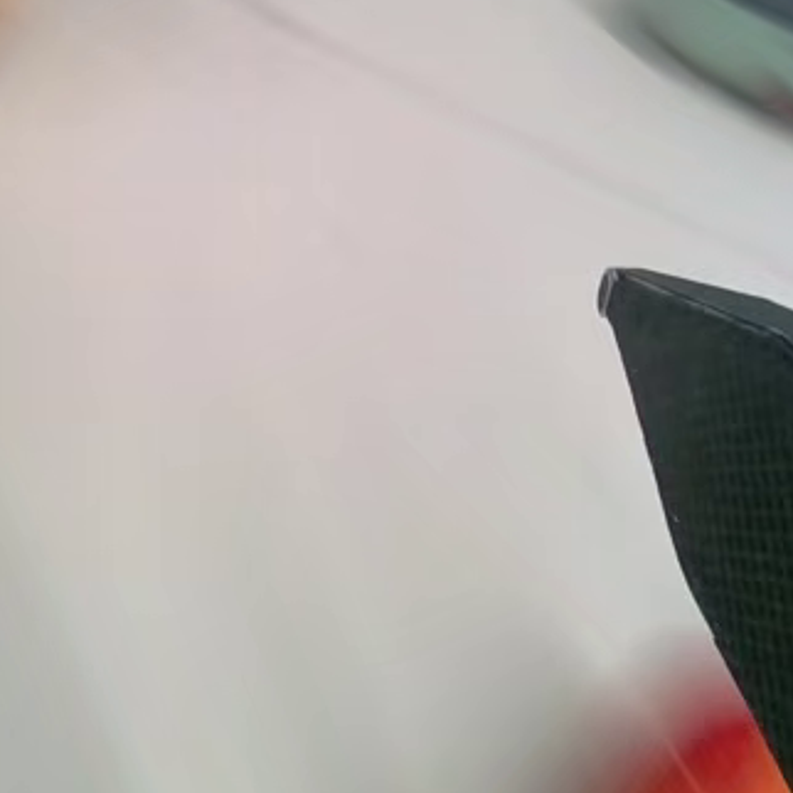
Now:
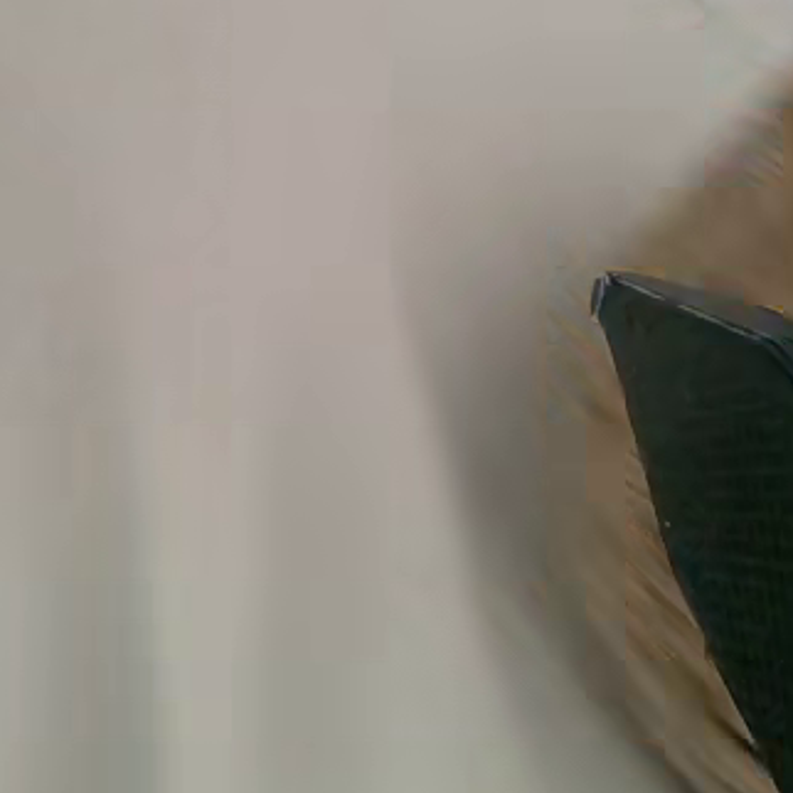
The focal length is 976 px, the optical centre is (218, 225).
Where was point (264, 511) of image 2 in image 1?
[40, 657]
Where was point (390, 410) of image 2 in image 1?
[143, 497]
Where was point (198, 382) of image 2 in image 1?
out of view
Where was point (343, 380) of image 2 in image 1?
[87, 485]
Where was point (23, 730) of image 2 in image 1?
out of view
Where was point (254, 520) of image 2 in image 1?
[32, 672]
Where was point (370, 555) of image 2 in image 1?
[164, 658]
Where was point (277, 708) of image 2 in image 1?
out of view
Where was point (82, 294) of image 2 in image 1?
out of view
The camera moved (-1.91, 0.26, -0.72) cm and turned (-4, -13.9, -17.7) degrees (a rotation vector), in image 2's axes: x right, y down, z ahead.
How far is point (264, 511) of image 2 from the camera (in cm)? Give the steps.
In image 1: (40, 657)
Lens distortion: small
Without the rotation = (40, 657) rotated by (4, 13.9, 17.7) degrees = (171, 533)
Disparity in x = 171 − 264 = -93 px
Pixels from centre = 171 − 218 = -47 px
Depth = (focal length × move right − pixels from centre × move ahead) ÷ disparity = (976 × (-1.91) − (-47) × (-0.72)) ÷ (-93) = (-1864.16 − 33.84) ÷ (-93) = -1898 ÷ (-93) = 20.4 cm
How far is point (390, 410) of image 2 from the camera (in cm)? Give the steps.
In image 1: (143, 497)
Lens distortion: small
Without the rotation = (143, 497) rotated by (4, 13.9, 17.7) degrees = (309, 427)
Disparity in x = 309 − 390 = -81 px
Pixels from centre = 309 − 218 = 91 px
Depth = (focal length × move right − pixels from centre × move ahead) ÷ disparity = (976 × (-1.91) − 91 × (-0.72)) ÷ (-81) = (-1864.16 − (-65.52)) ÷ (-81) = -1798.64 ÷ (-81) = 22.2 cm
